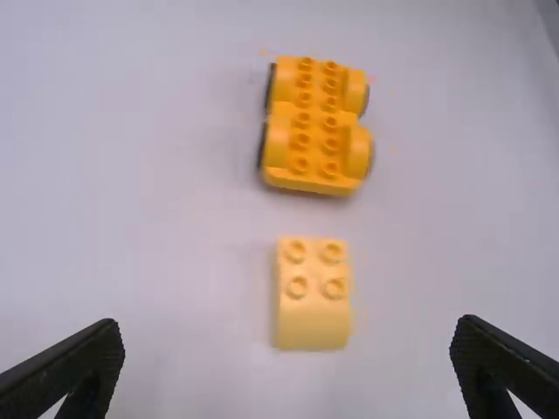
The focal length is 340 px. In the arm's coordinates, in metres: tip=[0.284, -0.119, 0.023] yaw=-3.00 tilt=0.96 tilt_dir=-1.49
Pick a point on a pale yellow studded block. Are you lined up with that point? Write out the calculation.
Pale yellow studded block: at (313, 295)
Going straight down, the gripper lands at: (276, 359)
Gap right in the image: about 0.014 m
Gap up in the image: about 0.023 m
Image right, in the arm's axes = (cos(yaw), sin(yaw)) = (cos(-3.00), sin(-3.00)) = (-0.990, -0.141)
Image up, in the arm's axes = (-sin(yaw), cos(yaw)) = (0.141, -0.990)
Move = gap right * image right + gap up * image up = 0.014 * (-0.990, -0.141) + 0.023 * (0.141, -0.990) = (-0.011, -0.025) m
New position = tip + move = (0.284, -0.119) + (-0.011, -0.025) = (0.273, -0.144) m
Distance to move = sqrt((-0.011)^2 + (-0.025)^2) = 0.027 m
Lined up (within 0.02 m)? 0.027 >= 0.02, so no
